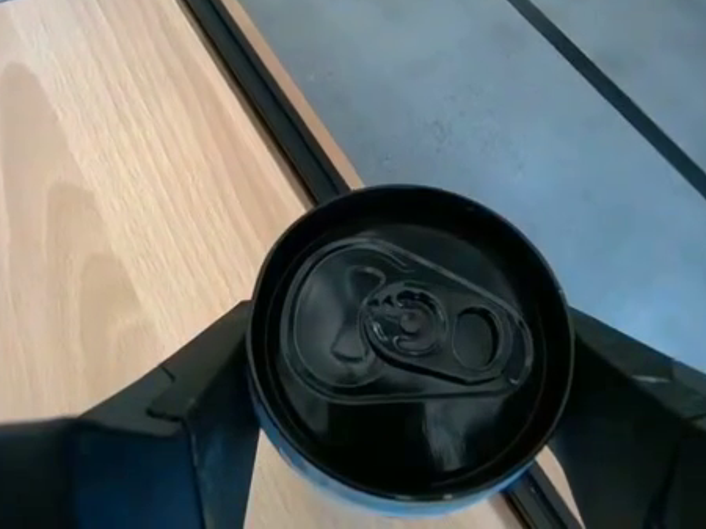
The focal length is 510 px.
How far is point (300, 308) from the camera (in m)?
0.092
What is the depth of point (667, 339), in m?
1.172
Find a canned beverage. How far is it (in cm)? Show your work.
Position in the image: (411, 338)
Edges: (250, 327), (570, 375)
Size in pixels = sqrt((570 - 250)^2 + (375 - 327)^2) = 324 px
Actual size: about 5.5 cm
Distance = focal length * actual size / size in pixels = 510 * 5.5 / 324 = 8.7 cm
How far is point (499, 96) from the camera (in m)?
1.448
